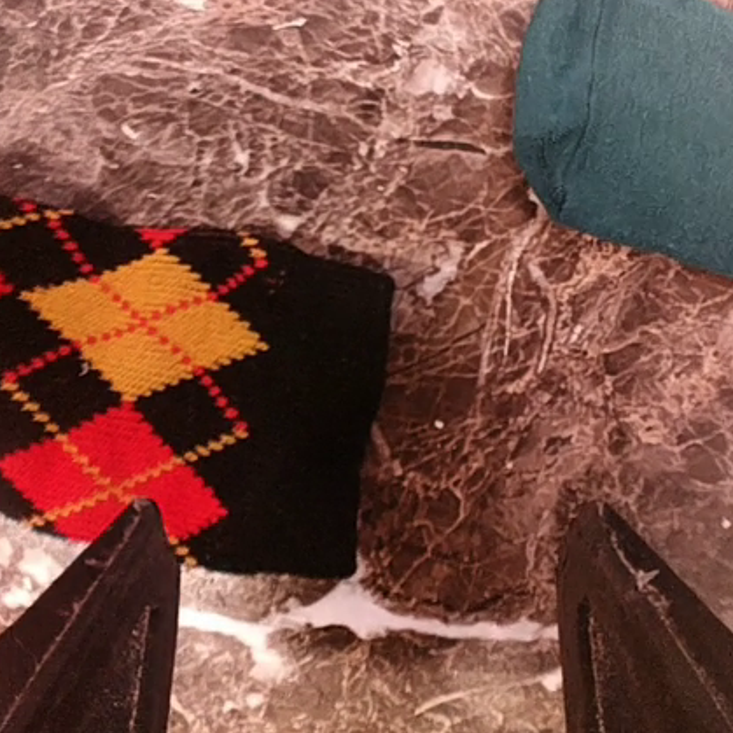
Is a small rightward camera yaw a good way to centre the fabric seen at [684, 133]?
yes
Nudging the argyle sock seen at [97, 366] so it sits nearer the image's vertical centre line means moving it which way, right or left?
right
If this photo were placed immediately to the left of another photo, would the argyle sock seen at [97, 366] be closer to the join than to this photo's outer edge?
no
